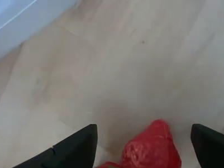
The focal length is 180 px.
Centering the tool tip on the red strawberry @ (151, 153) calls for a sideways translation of 2 millimeters right.
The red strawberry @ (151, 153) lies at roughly 97 millimeters from the camera.
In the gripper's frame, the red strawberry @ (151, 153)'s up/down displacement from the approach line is 4 millimeters down.
